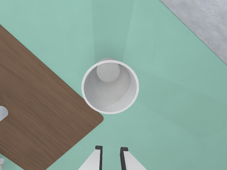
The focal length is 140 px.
1. whats closer to the camera the spot at (208, 0) or the cup at (110, 86)
cup at (110, 86)
2. Work out how far the spot at (153, 148) is from the camera's viewpoint. Use inches.
13.8
3. From the camera, how far is the spot at (109, 140), in inches?
13.3
